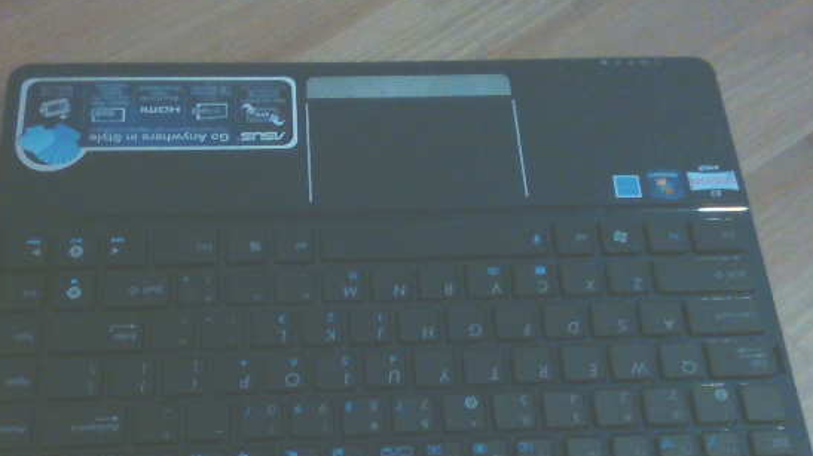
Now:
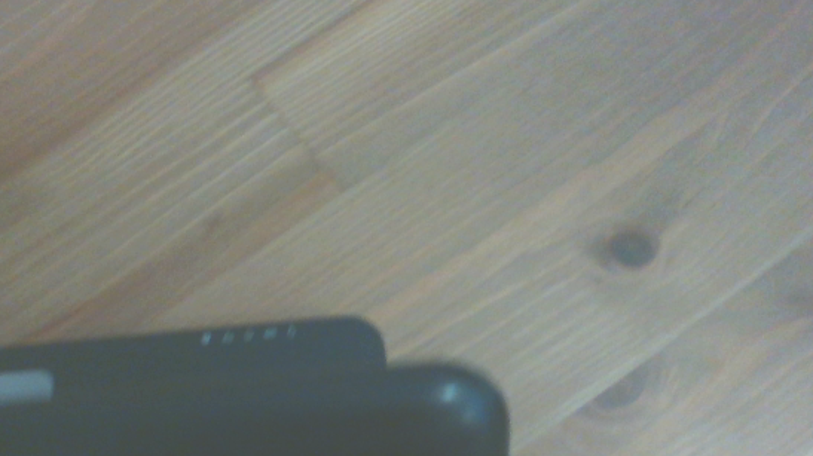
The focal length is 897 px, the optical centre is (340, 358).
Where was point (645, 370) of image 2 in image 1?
out of view
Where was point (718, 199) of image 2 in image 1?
out of view
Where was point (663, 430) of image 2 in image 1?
out of view
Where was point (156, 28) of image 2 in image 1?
out of view
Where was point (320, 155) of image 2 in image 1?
out of view
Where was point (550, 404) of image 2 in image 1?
[801, 122]
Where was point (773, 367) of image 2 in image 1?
out of view
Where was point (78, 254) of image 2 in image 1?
[490, 25]
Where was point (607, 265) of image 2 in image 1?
out of view
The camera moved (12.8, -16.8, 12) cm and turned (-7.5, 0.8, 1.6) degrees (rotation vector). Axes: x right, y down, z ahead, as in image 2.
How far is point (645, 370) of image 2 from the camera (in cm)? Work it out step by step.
In image 1: out of view, so can't triangulate
Depth by eye ≈ 25.4 cm
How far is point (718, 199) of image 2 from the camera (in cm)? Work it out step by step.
In image 1: out of view, so can't triangulate
Depth by eye ≈ 26.5 cm
